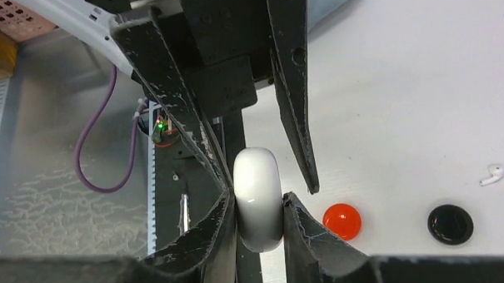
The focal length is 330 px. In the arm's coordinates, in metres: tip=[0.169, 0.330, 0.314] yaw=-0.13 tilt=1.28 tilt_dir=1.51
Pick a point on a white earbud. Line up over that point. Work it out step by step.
White earbud: pixel (496, 171)
Spot straight below the gripper: (261, 198)
Gap right in the picture ≈ 0.232 m
Gap up in the picture ≈ 0.099 m
Picture right, in the arm's axes = (cos(yaw), sin(yaw)) = (cos(-0.13), sin(-0.13)) = (0.992, -0.130)
Picture up, in the arm's axes = (-sin(yaw), cos(yaw)) = (0.130, 0.992)
Move = gap right · picture right + gap up · picture up = 0.232 · (0.992, -0.130) + 0.099 · (0.130, 0.992) = (0.243, 0.068) m
Goal = tip + move = (0.169, 0.330) + (0.243, 0.068) = (0.412, 0.398) m
Length of the move = √(0.243² + 0.068²) = 0.252 m
Lined up to begin with (within 0.02 m)? 0.252 ≥ 0.02, so no
